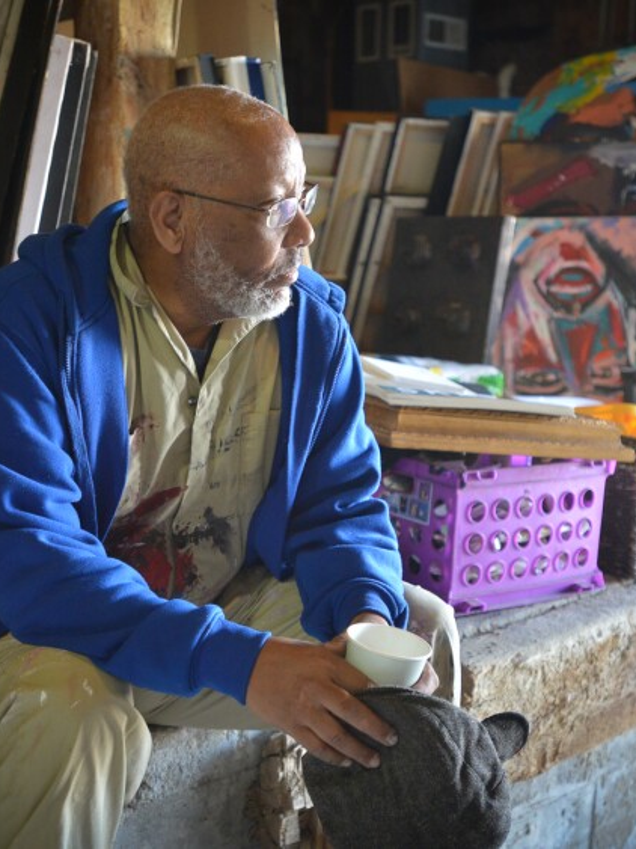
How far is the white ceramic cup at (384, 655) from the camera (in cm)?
137.7
